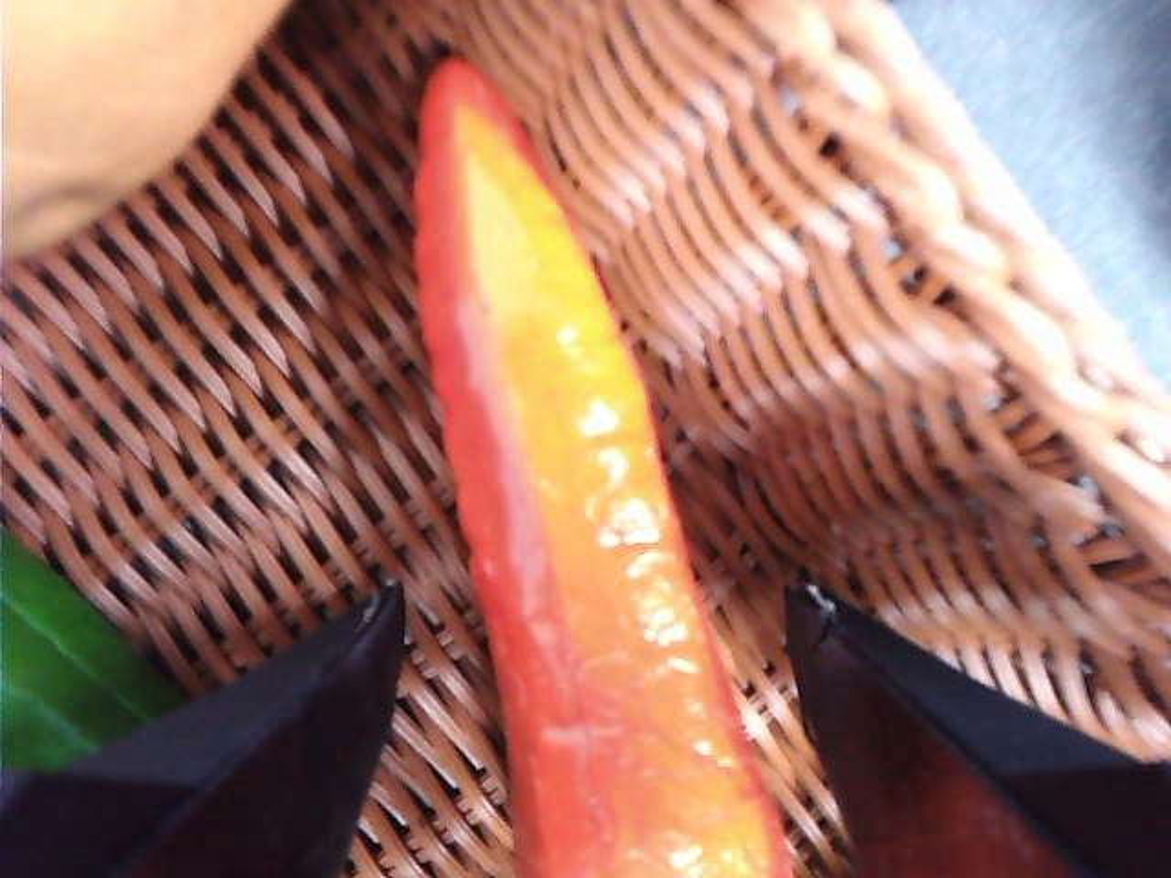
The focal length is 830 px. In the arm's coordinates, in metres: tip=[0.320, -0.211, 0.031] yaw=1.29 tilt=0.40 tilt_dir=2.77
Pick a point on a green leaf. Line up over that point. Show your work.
Green leaf: pixel (57, 661)
Where the gripper would land: (595, 594)
Gap right in the image: about -0.075 m
Gap up in the image: about -0.004 m
Image right, in the arm's axes = (cos(yaw), sin(yaw)) = (cos(1.29), sin(1.29)) = (0.277, 0.961)
Image up, in the arm's axes = (-sin(yaw), cos(yaw)) = (-0.961, 0.277)
Move = gap right * image right + gap up * image up = -0.075 * (0.277, 0.961) + (-0.004) * (-0.961, 0.277) = (-0.017, -0.073) m
New position = tip + move = (0.320, -0.211) + (-0.017, -0.073) = (0.303, -0.284) m
Length of the move = sqrt((-0.017)^2 + (-0.073)^2) = 0.075 m
Lined up before moving (within 0.02 m)? 0.075 >= 0.02, so no
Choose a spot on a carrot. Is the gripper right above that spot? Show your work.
Carrot: pixel (566, 549)
Where the gripper would land: (595, 594)
Gap right in the image: about -0.006 m
Gap up in the image: about 0.012 m
Image right, in the arm's axes = (cos(yaw), sin(yaw)) = (cos(1.29), sin(1.29)) = (0.277, 0.961)
Image up, in the arm's axes = (-sin(yaw), cos(yaw)) = (-0.961, 0.277)
Move = gap right * image right + gap up * image up = -0.006 * (0.277, 0.961) + 0.012 * (-0.961, 0.277) = (-0.013, -0.002) m
New position = tip + move = (0.320, -0.211) + (-0.013, -0.002) = (0.307, -0.213) m
Length of the move = sqrt((-0.013)^2 + (-0.002)^2) = 0.013 m
Lined up (within 0.02 m)? 0.013 < 0.02, so yes
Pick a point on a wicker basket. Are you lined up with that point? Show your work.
Wicker basket: pixel (915, 366)
Where the gripper would land: (595, 594)
Gap right in the image: about 0.039 m
Gap up in the image: about 0.035 m
Image right, in the arm's axes = (cos(yaw), sin(yaw)) = (cos(1.29), sin(1.29)) = (0.277, 0.961)
Image up, in the arm's axes = (-sin(yaw), cos(yaw)) = (-0.961, 0.277)
Move = gap right * image right + gap up * image up = 0.039 * (0.277, 0.961) + 0.035 * (-0.961, 0.277) = (-0.023, 0.047) m
New position = tip + move = (0.320, -0.211) + (-0.023, 0.047) = (0.297, -0.164) m
Length of the move = sqrt((-0.023)^2 + 0.047^2) = 0.052 m
Lined up (within 0.02 m)? 0.052 >= 0.02, so no
